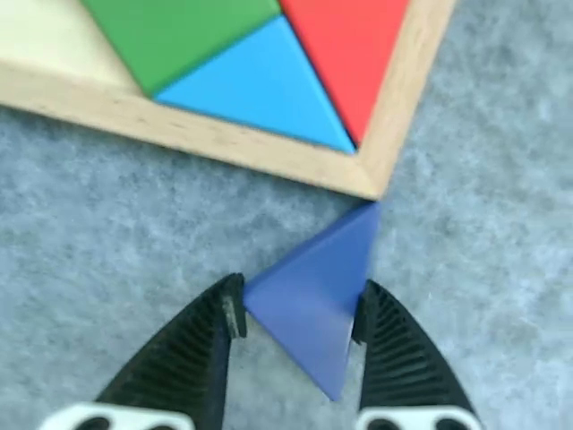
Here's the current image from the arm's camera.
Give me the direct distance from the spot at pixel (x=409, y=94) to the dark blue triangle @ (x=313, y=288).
2.1 inches
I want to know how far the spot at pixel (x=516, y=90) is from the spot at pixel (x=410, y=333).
2.5 inches
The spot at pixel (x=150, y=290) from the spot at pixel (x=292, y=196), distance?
2.0 inches
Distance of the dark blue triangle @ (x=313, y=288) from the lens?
4.2 inches
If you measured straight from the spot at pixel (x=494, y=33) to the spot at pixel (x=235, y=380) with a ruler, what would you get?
4.9 inches
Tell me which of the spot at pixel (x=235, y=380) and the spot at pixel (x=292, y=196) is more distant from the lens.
the spot at pixel (x=235, y=380)
